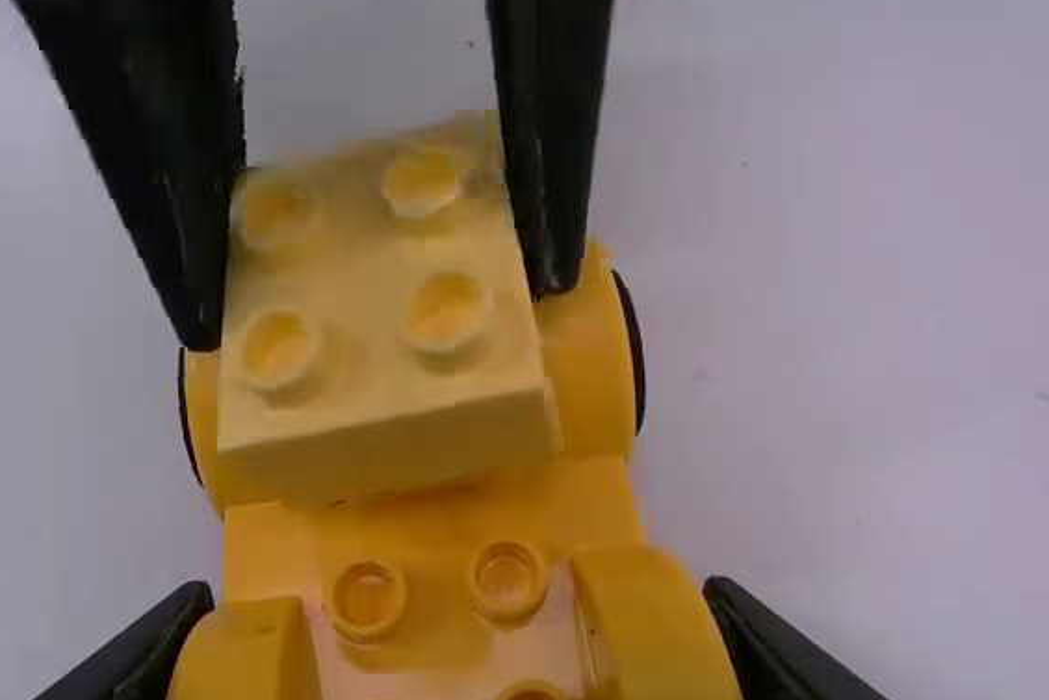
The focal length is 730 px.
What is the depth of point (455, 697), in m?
0.077
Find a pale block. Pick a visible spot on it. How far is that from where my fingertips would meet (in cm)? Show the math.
Where the fingertips would meet: at (462, 623), depth ≈ 9.5 cm
Pale block: at (381, 320), depth ≈ 7.2 cm
Ahead = object depth - fingertip depth = 7.2 - 9.5 = -2.3 cm
Right of the fingertips ≈ -0.8 cm
Down from the fingertips ≈ -3.8 cm
Distance = √(ahead² + right² + down²) = √((-2.3)² + (-0.8)² + (-3.8)²) = 4.5 cm
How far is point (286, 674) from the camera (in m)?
0.072
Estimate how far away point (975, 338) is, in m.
0.124
